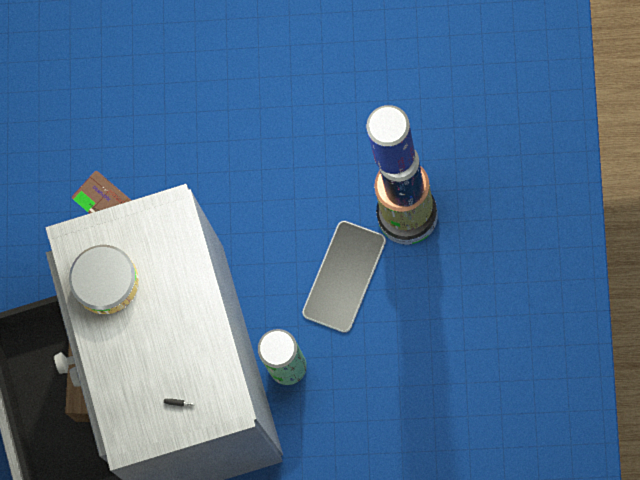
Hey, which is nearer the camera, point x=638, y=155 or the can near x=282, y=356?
The can near x=282, y=356

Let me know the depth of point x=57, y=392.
About 3.1 m

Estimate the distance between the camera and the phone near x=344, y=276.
About 3.1 m

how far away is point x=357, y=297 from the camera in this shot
About 3.1 m

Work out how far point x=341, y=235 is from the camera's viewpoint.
About 3.1 m

